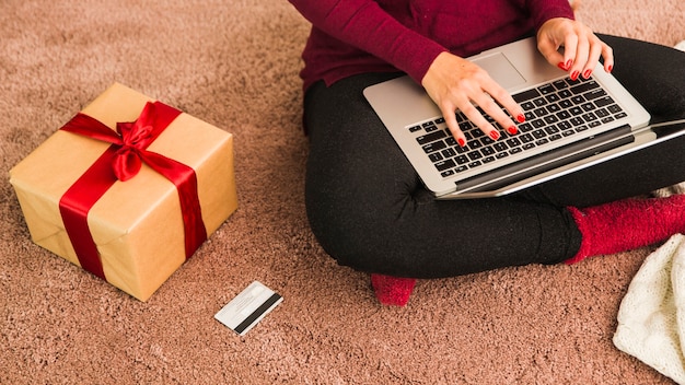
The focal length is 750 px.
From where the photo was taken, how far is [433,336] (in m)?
1.23

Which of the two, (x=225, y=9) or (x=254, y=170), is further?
(x=225, y=9)

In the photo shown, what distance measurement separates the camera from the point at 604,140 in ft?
3.75

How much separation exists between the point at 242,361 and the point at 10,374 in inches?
13.9

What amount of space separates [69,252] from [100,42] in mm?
605

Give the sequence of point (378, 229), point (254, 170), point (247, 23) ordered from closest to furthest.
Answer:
point (378, 229) < point (254, 170) < point (247, 23)

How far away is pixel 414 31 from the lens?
1.21m

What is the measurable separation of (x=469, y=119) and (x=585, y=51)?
23 cm

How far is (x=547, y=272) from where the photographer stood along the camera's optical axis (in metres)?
1.32

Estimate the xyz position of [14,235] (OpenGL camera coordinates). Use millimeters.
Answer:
(-578, -76, -1328)

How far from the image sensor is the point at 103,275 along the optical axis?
1262 millimetres

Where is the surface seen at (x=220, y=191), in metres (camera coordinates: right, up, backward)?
(-0.21, 0.00, -1.31)

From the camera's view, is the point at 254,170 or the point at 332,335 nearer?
the point at 332,335

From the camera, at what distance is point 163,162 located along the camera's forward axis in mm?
1194

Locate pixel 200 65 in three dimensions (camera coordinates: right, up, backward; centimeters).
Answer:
(-31, 28, -165)

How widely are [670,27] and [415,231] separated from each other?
1.02 meters

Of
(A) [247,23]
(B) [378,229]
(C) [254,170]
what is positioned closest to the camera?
(B) [378,229]

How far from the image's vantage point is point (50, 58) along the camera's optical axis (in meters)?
1.63

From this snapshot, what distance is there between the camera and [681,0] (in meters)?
1.84

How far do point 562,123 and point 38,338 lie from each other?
889 mm

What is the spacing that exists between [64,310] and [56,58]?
0.65 m

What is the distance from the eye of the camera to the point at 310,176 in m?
1.21
